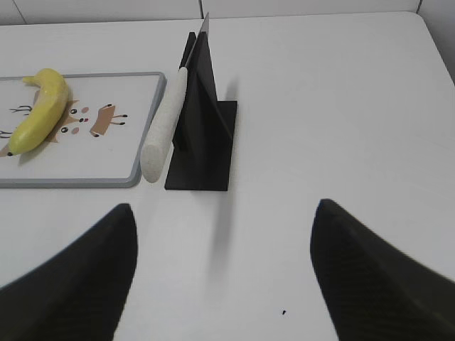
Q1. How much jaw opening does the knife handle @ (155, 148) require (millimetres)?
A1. 20

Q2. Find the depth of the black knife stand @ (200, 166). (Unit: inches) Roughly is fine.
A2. 16

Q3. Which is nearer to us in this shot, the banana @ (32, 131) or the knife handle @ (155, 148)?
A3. knife handle

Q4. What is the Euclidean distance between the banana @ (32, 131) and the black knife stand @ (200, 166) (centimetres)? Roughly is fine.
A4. 24

